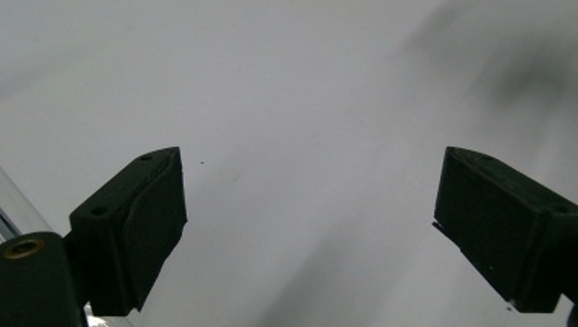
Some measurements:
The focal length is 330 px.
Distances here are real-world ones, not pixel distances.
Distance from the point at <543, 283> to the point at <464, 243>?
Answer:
2.0cm.
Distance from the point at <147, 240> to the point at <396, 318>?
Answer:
12.7cm.
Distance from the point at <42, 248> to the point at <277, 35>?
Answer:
23.6cm.
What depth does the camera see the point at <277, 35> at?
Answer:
26.6cm.
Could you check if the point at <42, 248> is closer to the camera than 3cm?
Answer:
No.
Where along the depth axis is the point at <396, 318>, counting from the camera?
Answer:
15.5cm.
